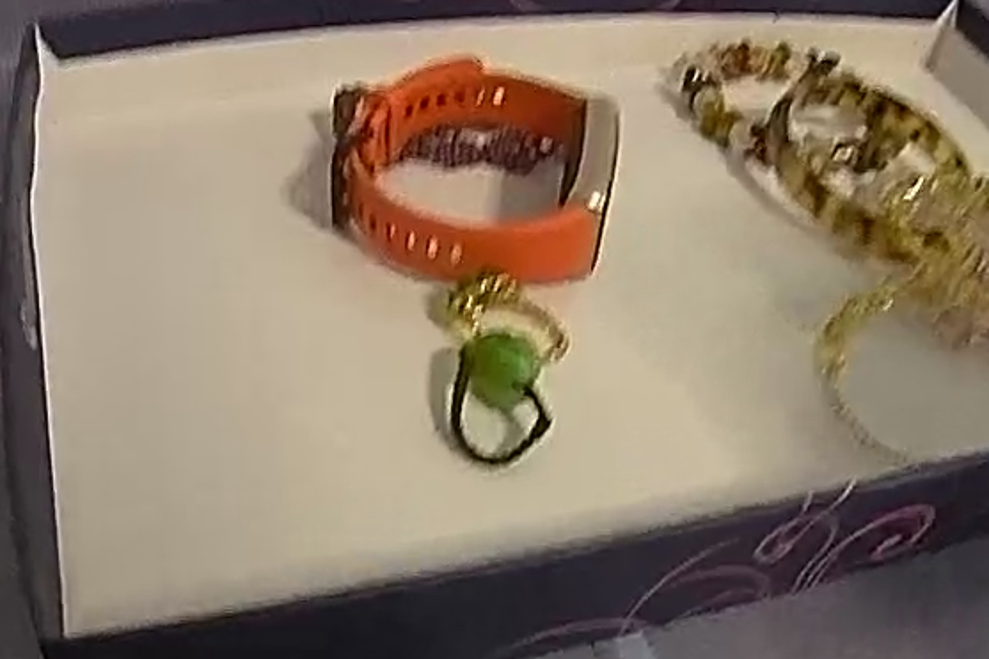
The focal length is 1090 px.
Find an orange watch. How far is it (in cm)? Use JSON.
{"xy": [460, 111], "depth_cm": 26.3}
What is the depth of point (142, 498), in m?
0.183
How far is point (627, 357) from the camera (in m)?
0.226
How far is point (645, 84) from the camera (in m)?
0.304
